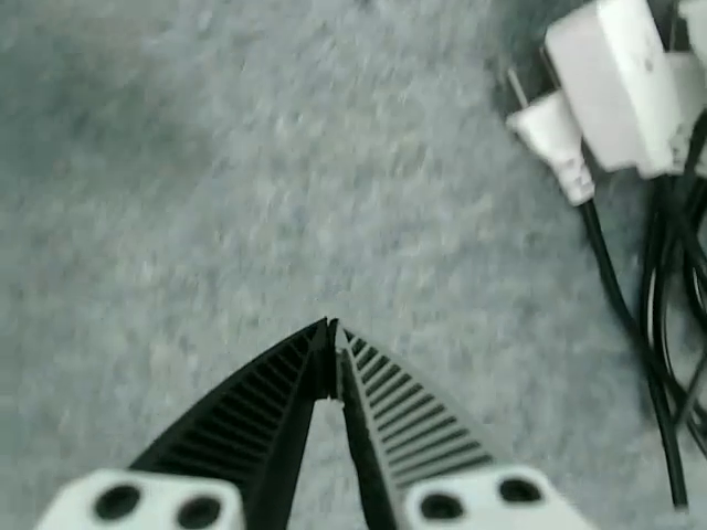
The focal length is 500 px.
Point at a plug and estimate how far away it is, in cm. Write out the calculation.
Position in the image: (546, 124)
Edge pixels: (509, 77), (592, 180)
Size in the image = sqrt((592 - 509)^2 + (180 - 77)^2) = 132 px
Physical size: about 4.9 cm
Depth = focal length * physical size / size in the image = 500 * 4.9 / 132 = 18.6 cm
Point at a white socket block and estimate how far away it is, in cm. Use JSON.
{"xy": [604, 49], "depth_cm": 16.0}
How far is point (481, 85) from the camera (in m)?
0.179
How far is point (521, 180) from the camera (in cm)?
18.7
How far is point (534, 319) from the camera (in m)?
0.201
